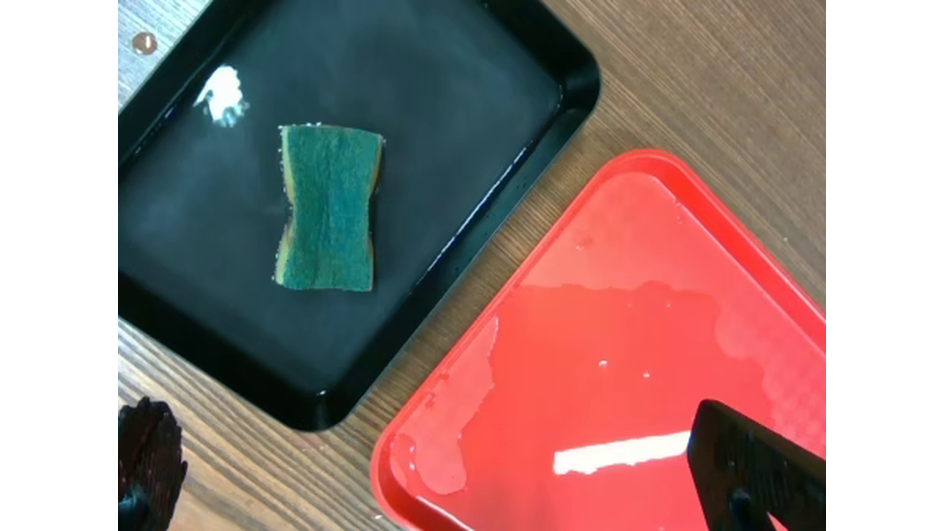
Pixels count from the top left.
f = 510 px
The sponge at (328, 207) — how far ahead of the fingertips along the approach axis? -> 192 millimeters.
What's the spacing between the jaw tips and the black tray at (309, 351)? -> 236 millimeters.
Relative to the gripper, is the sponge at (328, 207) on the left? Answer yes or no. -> Yes.
